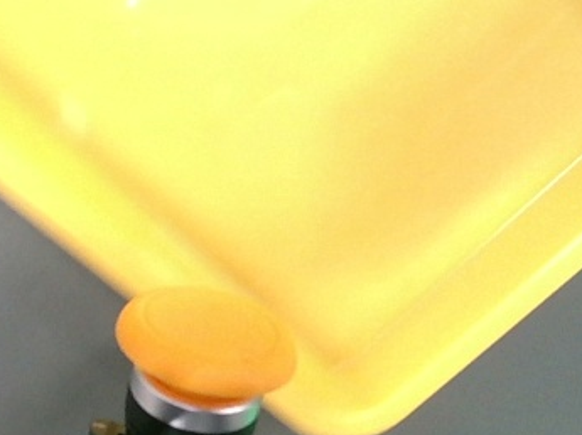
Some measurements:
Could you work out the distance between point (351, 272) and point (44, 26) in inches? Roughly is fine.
7 inches
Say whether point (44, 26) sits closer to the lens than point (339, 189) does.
yes
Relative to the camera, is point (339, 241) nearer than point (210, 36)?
no
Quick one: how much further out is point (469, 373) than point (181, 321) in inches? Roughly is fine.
8 inches
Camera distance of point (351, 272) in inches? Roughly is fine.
12 inches
